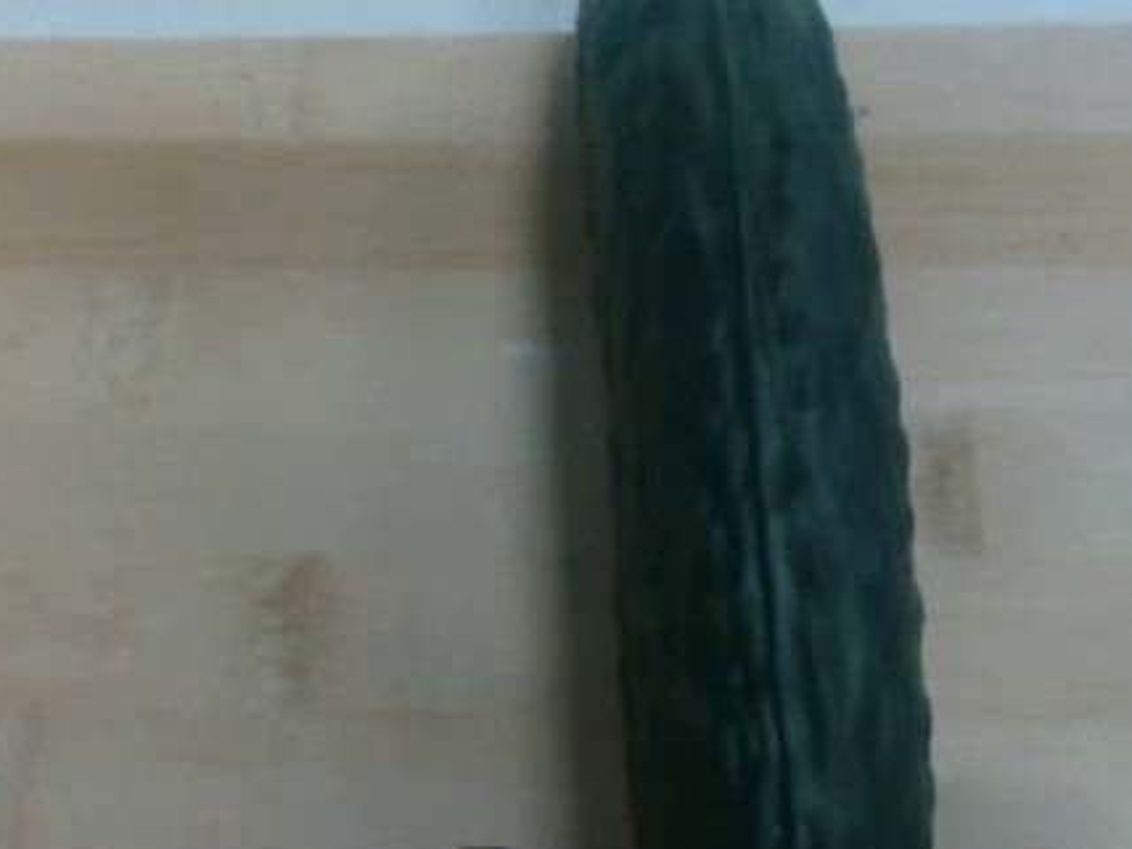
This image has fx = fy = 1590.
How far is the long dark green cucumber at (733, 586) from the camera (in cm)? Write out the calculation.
Real span ~ 3.5 cm
Edges: (620, 595), (913, 572)
Span in pixels = sqrt((913 - 620)**2 + (595 - 572)**2) = 294 px
Distance from the camera = focal length * real span / span in pixels = 1590 * 3.5 / 294 = 18.9 cm
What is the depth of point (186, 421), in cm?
24.2
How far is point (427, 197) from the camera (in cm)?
25.0
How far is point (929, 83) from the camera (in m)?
0.251
